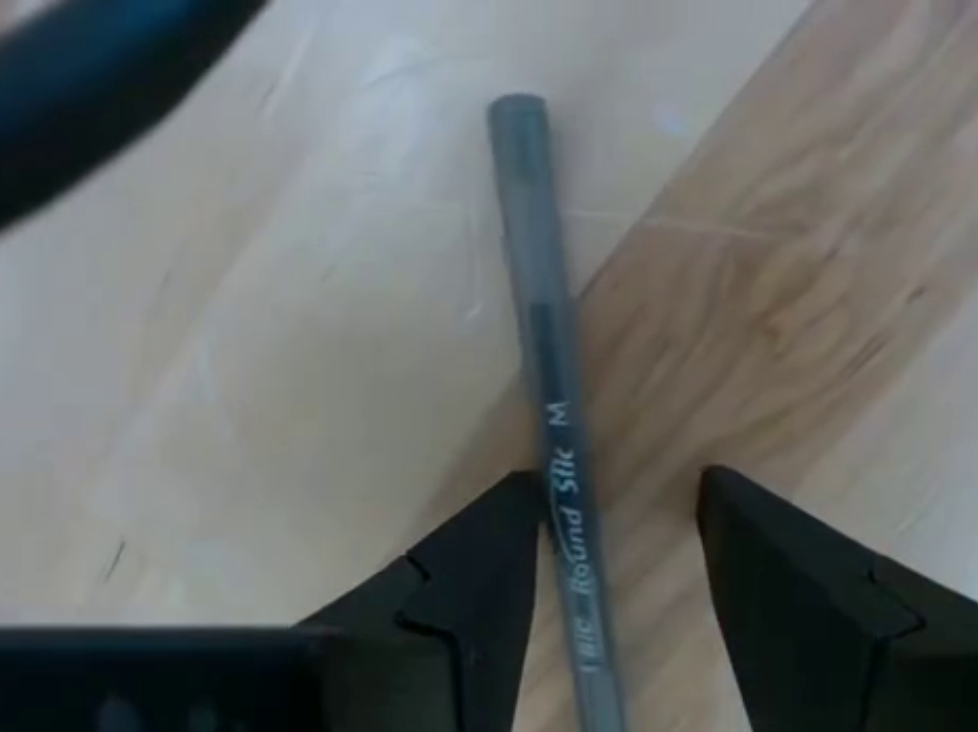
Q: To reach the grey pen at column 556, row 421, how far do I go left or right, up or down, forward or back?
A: left 1.1cm, up 1.6cm and back 0.4cm
